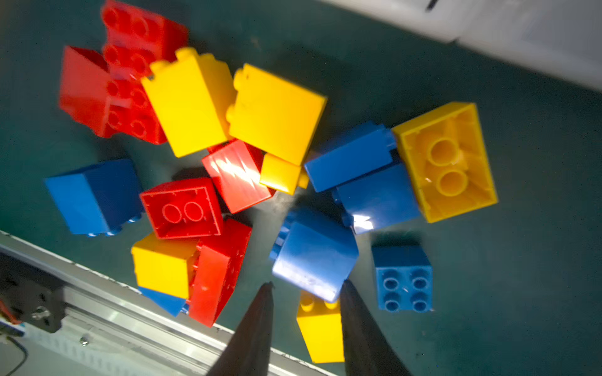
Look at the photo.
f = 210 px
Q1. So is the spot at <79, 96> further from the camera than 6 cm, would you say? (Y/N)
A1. Y

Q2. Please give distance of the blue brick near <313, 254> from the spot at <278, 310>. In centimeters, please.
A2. My estimate is 9.8 cm.

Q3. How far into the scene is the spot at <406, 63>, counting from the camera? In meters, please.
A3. It's 0.112 m away.

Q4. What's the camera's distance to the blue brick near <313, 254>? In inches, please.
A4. 4.5 in.

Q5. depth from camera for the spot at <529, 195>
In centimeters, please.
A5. I'd say 12.3 cm.

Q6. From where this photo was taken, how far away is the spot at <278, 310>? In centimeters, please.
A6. It's 18.0 cm away.

